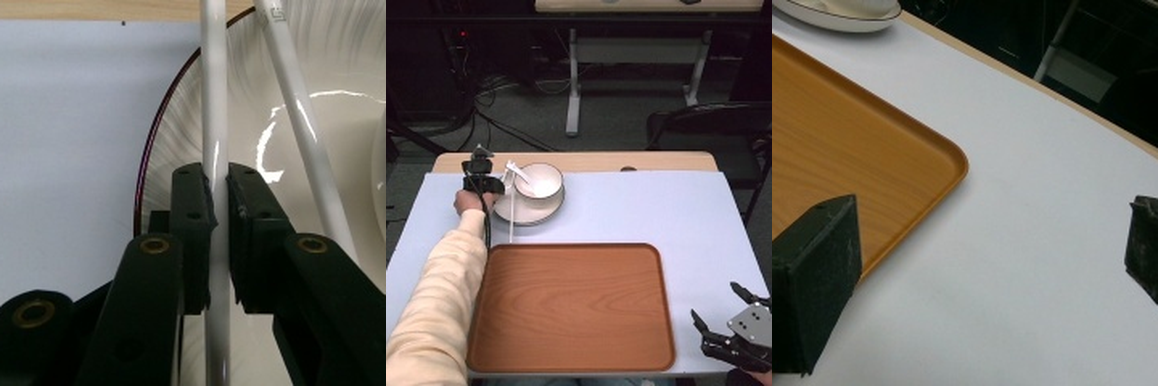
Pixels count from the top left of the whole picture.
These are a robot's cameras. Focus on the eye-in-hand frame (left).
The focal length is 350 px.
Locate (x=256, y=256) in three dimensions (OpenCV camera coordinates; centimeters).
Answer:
(1.4, 1.4, 7.8)

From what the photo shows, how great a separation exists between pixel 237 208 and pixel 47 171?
0.073 m

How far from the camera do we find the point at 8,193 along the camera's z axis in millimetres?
118

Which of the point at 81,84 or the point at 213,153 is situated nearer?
the point at 213,153

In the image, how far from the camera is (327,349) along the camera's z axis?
0.182ft

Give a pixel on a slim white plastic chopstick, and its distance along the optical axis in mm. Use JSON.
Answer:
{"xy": [214, 97], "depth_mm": 98}

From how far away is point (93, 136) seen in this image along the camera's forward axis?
128 millimetres

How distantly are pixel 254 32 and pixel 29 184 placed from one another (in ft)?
0.301

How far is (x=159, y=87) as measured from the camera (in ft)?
0.455

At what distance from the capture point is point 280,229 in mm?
77

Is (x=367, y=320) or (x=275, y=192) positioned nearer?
(x=367, y=320)

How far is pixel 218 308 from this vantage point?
90mm

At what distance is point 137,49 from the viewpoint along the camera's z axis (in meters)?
0.141

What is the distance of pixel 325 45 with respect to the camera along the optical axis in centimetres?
13.3

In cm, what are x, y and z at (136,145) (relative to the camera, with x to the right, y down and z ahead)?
(-2.1, -1.8, 13.0)

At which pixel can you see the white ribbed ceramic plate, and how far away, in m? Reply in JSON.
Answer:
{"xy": [171, 121], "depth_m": 0.105}

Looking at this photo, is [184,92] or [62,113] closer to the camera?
[184,92]

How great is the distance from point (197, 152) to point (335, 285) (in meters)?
0.057

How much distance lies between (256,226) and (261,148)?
5.8 cm
